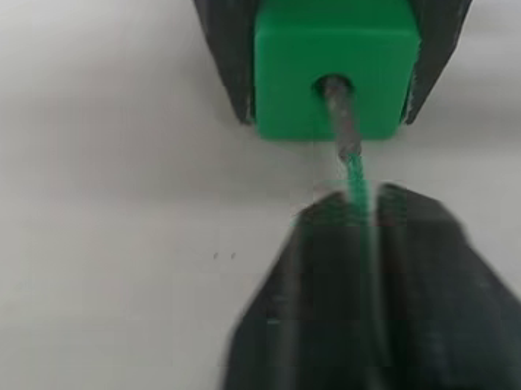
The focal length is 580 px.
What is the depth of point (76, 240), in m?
0.103
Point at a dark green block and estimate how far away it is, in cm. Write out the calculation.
Location: (334, 13)
Opposite edges: (255, 40), (419, 40)
Apparent size = 419 - 255 = 164 px
Physical size: about 2.8 cm
Depth = focal length * physical size / apparent size = 580 * 2.8 / 164 = 9.9 cm
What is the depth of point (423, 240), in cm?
7.4
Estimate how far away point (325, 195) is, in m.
0.104
